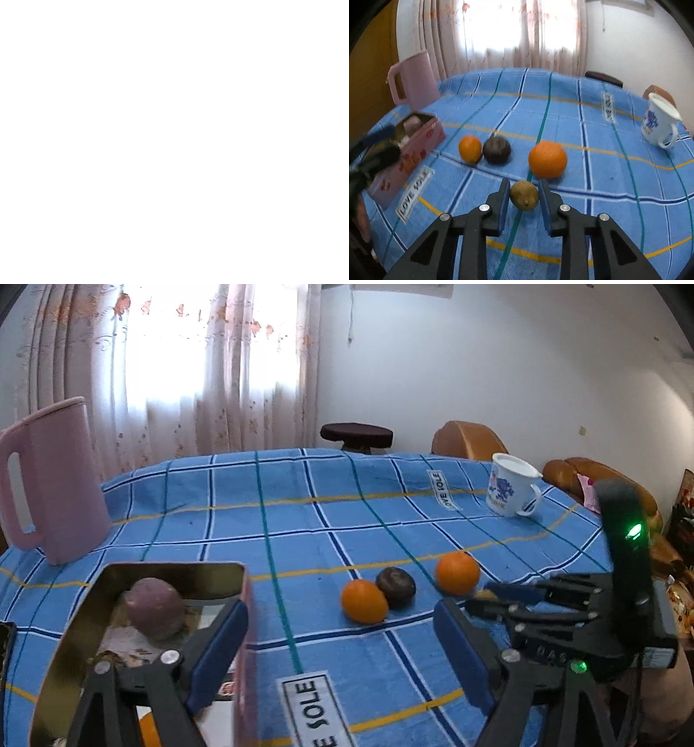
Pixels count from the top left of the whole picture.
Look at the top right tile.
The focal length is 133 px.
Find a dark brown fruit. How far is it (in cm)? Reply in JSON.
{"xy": [496, 150], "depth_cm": 16.8}
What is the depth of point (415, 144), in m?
0.17
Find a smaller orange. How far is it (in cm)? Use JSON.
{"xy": [469, 148], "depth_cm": 16.6}
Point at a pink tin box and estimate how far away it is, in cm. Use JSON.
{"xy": [413, 148], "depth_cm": 16.3}
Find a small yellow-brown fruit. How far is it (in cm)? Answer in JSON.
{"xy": [524, 195], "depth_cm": 10.8}
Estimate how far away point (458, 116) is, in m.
0.28
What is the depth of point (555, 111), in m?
0.27
